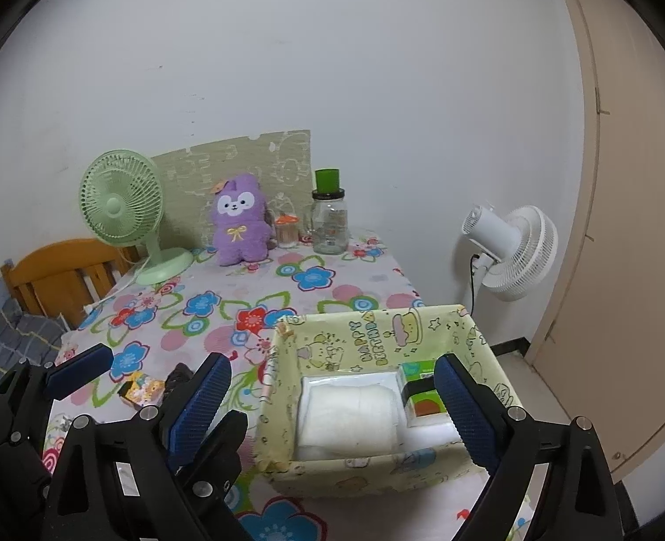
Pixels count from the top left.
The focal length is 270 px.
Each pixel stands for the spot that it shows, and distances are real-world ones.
Input: How much distance lies between pixel <215, 135> and pixel <413, 202>, point to point?
Output: 0.569 meters.
Input: What distance separates pixel <413, 202> from the camera?
Output: 0.735 meters.
Input: Ranking pixel <558, 314> and pixel <245, 212> by distance from the camera, which comes out farther?
Output: Pixel <558, 314>.
Input: Say the depth of pixel <478, 475>.
Output: 0.176 meters.
Input: Where along the depth axis is pixel <215, 135>, counting from the camera?
Output: 0.582 meters.
